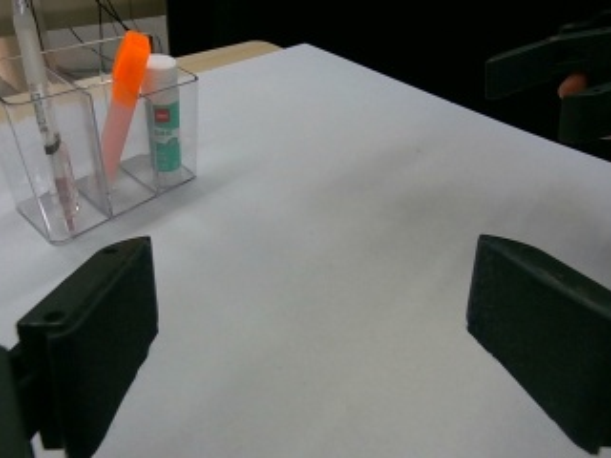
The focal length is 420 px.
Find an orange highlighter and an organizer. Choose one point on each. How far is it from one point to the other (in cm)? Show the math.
Orange highlighter: at (132, 54), depth: about 25.7 cm
Organizer: at (65, 205), depth: about 26.4 cm
Difference in the image plane: about 10.4 cm
Depth difference = 26.4 - 25.7 = 0.7 cm
Straight-line distance = sqrt(difference in the image plane^2 + depth difference^2) = sqrt(10.4^2 + 0.7^2) = 10.4 cm
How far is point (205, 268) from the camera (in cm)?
28.0
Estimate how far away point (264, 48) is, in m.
0.680
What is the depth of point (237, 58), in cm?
63.5
